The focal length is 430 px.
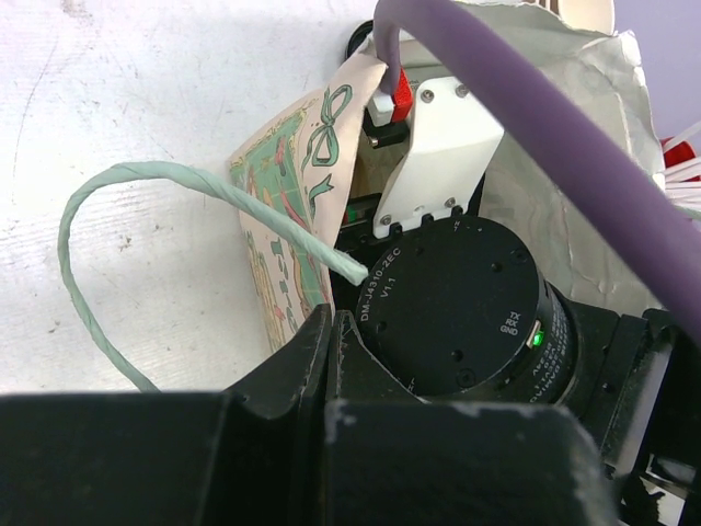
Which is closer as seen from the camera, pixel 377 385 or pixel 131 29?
pixel 377 385

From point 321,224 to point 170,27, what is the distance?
0.29 metres

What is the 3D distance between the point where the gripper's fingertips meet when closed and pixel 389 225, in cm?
7.3

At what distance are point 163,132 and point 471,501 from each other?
0.37 meters

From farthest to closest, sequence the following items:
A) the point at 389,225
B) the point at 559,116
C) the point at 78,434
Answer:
1. the point at 389,225
2. the point at 559,116
3. the point at 78,434

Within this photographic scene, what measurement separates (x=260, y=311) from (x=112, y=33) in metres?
0.25

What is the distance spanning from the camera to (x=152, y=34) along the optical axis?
0.34m

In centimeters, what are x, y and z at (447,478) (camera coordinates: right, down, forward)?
(0.7, 1.5, 3.0)

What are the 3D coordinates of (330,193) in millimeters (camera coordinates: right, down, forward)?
(-6, -24, 141)

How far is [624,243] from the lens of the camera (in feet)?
0.17

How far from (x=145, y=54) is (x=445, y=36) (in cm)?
34.7

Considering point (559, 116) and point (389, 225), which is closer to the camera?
point (559, 116)

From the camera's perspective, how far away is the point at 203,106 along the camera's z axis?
358 mm

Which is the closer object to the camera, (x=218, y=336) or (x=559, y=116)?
(x=559, y=116)

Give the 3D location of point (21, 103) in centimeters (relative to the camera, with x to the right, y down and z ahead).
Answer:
(-22.9, -11.5, 29.8)

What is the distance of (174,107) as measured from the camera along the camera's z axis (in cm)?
34.7

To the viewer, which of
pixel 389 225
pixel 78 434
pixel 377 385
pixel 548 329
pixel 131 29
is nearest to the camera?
pixel 78 434

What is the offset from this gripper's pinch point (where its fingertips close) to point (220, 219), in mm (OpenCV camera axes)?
(-105, -58, 221)

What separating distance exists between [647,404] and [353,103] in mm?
137

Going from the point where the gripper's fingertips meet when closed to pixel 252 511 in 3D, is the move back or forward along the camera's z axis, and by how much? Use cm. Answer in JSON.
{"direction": "back", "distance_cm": 10.2}

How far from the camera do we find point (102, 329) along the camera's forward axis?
1.086 ft

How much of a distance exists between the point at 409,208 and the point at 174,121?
0.792 ft

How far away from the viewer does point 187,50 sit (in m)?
0.35

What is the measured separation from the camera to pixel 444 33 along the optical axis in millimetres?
66

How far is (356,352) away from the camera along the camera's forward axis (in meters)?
0.10

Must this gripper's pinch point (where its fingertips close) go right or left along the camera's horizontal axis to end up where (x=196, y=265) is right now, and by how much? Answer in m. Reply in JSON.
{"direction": "left", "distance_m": 0.123}

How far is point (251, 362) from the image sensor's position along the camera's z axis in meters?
0.39
